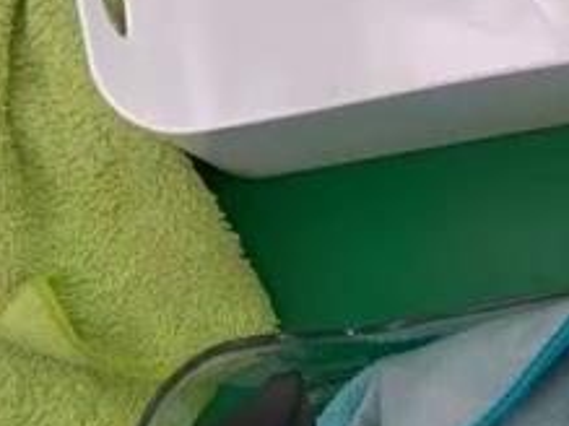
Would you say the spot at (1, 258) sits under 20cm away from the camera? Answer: No.
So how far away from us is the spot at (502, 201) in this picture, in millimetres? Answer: 295mm.
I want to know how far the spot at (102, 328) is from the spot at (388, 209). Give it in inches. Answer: 4.1in.
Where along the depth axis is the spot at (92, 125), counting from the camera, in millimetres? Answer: 286mm.
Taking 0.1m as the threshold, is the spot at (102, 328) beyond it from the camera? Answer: Yes.
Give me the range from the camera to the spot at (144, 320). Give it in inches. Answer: 11.1in.
